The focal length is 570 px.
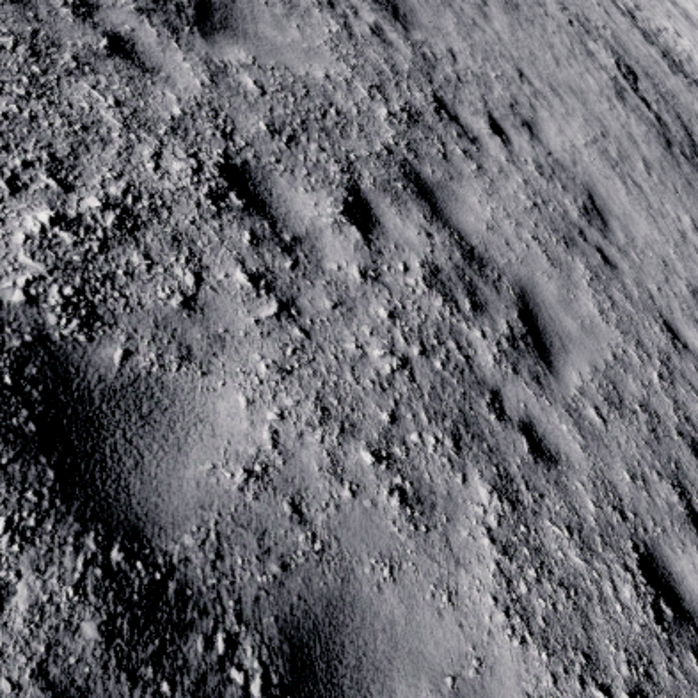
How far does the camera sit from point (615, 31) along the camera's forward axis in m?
21.9

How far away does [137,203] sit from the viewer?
11.3 feet

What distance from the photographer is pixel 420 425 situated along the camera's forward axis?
357 centimetres

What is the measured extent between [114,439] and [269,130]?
3066mm

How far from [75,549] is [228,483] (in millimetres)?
683

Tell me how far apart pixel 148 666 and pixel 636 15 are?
3977 centimetres

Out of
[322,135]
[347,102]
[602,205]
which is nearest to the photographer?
[322,135]

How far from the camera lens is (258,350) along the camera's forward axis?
10.7ft

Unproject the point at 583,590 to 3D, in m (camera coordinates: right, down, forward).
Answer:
(1.50, 1.54, 3.46)

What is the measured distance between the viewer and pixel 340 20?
6.93 metres

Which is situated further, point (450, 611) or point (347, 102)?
point (347, 102)

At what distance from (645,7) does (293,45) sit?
41.5 meters

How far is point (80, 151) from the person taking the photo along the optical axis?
3.45 metres

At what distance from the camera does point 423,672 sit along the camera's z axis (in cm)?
260

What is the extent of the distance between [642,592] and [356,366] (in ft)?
8.35

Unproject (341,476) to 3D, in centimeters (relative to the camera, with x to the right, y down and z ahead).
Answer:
(-3, 69, 302)

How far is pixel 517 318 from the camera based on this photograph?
5084mm

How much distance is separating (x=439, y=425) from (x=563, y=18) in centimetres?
1732

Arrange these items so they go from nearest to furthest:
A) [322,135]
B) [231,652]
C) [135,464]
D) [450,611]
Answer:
[231,652] → [135,464] → [450,611] → [322,135]

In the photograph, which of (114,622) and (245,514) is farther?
(245,514)

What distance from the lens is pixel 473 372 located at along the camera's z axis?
13.9ft

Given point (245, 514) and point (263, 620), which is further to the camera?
point (245, 514)

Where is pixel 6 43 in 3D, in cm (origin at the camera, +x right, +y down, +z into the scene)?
(-204, -183, 366)
